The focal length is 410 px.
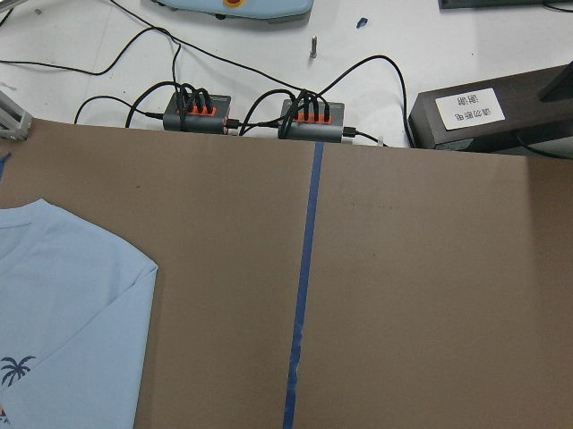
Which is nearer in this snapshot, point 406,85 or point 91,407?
point 91,407

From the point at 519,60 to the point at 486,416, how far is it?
1.731ft

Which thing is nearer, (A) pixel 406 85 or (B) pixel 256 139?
(B) pixel 256 139

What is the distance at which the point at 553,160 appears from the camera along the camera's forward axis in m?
0.487

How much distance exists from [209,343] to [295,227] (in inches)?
6.31

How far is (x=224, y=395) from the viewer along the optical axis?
43.1cm

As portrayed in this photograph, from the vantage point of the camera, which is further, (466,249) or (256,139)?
(256,139)

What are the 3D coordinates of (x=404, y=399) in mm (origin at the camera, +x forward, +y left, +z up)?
(420, -118, -190)

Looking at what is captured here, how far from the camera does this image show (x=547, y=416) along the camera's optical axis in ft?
1.341

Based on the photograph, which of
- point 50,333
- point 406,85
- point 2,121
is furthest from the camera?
point 406,85

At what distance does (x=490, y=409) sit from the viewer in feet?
1.356

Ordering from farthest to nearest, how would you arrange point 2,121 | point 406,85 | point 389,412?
point 406,85 → point 2,121 → point 389,412

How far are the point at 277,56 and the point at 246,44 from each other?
0.059 meters

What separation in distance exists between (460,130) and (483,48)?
0.688 ft

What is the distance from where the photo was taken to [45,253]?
489mm

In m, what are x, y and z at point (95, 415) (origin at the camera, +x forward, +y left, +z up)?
(0.431, 0.201, -0.211)

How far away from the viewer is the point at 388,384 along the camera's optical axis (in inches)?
16.74

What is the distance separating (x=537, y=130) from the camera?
0.555 m

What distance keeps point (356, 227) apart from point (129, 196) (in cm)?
27.7

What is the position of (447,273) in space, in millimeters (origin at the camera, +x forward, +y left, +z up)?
(456, -176, -67)

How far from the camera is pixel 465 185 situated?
48.4 cm

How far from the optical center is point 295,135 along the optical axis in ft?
1.951

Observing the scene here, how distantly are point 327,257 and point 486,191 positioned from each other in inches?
7.92
